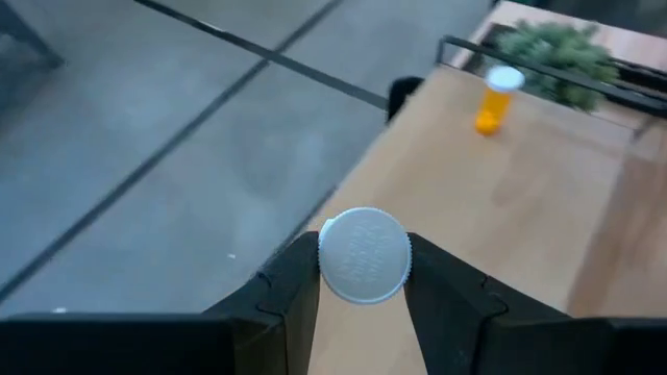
Q: Range to pixel column 433, row 139? No need to be exact.
A: 13 inches
Q: Would you say pixel column 454, row 277 is behind pixel column 25, row 76, depth-wise, from the camera's view?
A: No
Q: Which of the white-capped bottle at column 364, row 255 and pixel column 577, row 221 is at the front, depth-wise?
A: The white-capped bottle at column 364, row 255
